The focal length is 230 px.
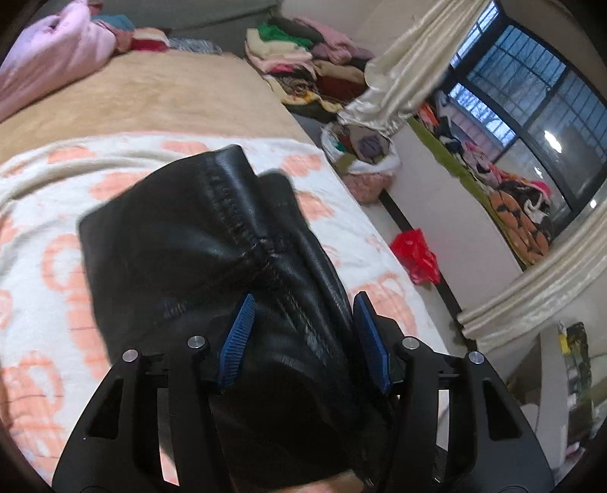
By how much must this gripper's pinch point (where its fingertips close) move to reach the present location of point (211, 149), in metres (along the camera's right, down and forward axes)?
(-0.209, -0.245, 0.345)

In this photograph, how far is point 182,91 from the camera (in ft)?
1.96

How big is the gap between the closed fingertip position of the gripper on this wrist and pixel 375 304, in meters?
0.33

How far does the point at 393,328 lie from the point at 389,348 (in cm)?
1.4

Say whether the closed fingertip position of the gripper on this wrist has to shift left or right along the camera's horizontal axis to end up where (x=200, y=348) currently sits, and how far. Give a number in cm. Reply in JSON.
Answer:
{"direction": "left", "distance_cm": 3.5}

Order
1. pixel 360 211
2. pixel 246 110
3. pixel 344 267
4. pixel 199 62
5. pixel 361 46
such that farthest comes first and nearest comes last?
pixel 361 46
pixel 199 62
pixel 246 110
pixel 360 211
pixel 344 267

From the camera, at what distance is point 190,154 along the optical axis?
415 millimetres

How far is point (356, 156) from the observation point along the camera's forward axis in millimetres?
1379

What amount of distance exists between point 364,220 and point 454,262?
119.2 centimetres

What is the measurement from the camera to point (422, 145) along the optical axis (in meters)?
1.47

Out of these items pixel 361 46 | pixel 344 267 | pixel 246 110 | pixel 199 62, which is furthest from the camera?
pixel 361 46

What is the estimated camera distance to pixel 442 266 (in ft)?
4.68

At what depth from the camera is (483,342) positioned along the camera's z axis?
106.3cm

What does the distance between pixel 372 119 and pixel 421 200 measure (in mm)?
695

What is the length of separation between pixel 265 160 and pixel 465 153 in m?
1.60

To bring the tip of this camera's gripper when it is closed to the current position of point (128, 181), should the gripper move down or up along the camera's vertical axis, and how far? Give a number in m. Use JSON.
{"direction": "up", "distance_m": 0.139}

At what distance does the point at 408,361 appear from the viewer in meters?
0.07

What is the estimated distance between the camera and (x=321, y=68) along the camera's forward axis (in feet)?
4.00

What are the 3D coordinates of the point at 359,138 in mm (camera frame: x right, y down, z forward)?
(366, -672, 1387)

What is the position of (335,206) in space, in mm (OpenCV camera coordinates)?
(77, -83, 552)

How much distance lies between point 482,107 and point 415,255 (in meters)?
1.69

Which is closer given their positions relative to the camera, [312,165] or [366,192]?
[312,165]

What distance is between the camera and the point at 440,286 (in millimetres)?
1437

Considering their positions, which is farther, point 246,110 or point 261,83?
point 261,83

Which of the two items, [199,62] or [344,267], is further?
[199,62]

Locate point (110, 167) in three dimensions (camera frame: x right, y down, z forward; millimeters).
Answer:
(-350, -134, 302)

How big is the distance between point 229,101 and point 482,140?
79.80 inches
